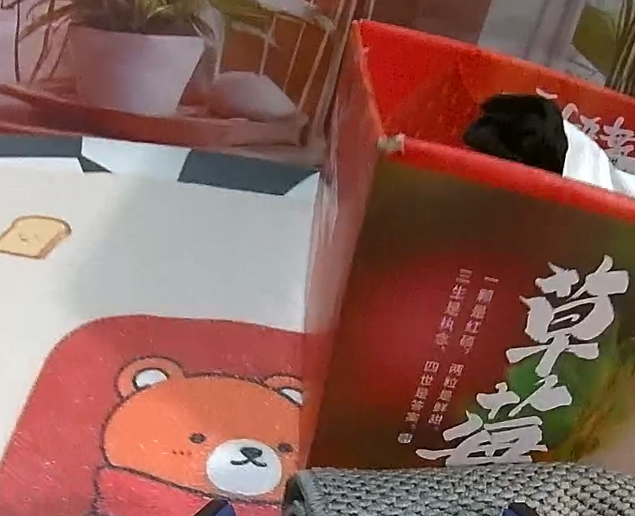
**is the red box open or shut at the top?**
open at the top

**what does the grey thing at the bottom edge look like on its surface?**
it has a chunky woven or knitted texture.

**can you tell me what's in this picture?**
a red box with big white chinese characters stands on a pale surface decorated with a cartoon bear and a slice of bread, with a grey woven item at the bottom edge and a potted plant scene behind.

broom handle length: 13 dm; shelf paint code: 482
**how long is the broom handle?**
13 dm

**For this image, determine the depth of the white crumpled cloth at 602,161. I need it in centimeters.**
Roughly 22.3 cm.

